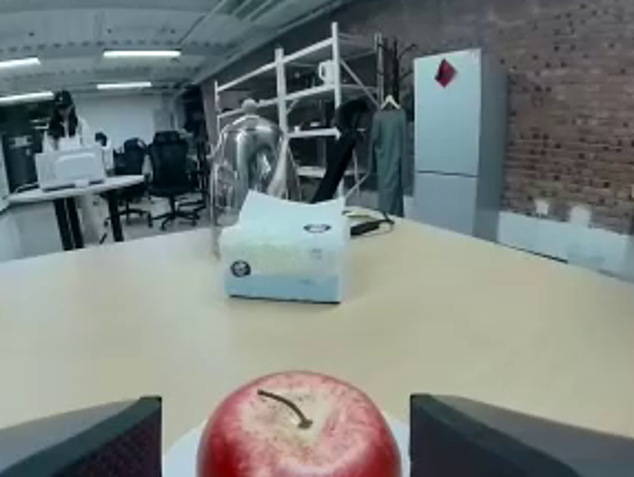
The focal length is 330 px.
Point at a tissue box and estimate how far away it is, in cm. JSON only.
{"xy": [282, 267], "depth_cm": 34.7}
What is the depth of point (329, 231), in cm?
33.9
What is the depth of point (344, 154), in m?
1.309
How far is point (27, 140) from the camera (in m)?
4.548
